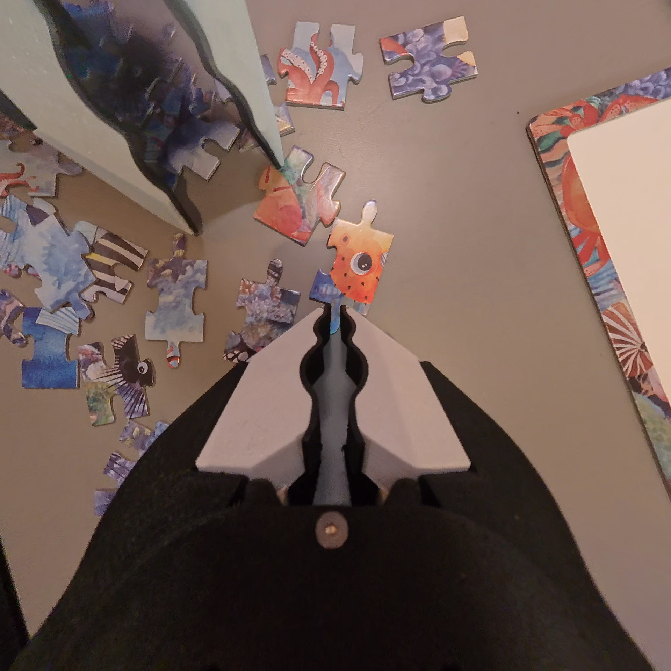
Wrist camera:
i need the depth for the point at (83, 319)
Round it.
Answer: 16 cm
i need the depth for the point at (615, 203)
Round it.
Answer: 15 cm
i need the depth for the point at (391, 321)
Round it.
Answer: 15 cm
